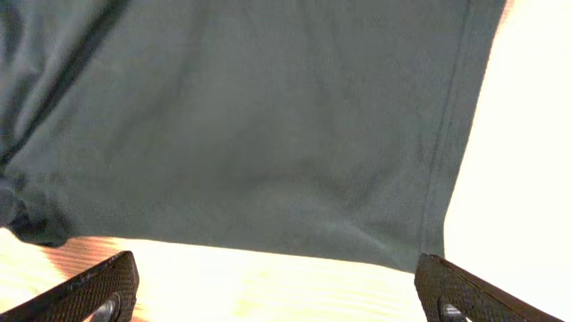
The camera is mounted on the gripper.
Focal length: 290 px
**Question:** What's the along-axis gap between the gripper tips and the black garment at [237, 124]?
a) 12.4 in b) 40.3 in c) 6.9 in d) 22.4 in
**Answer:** c

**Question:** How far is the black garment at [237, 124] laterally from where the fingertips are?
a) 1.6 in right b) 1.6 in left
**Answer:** b

